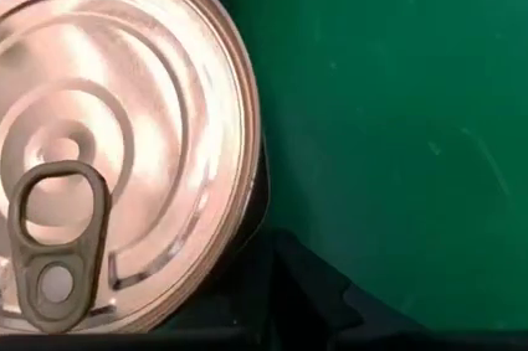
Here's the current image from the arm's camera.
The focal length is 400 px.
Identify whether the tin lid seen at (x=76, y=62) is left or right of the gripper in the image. left
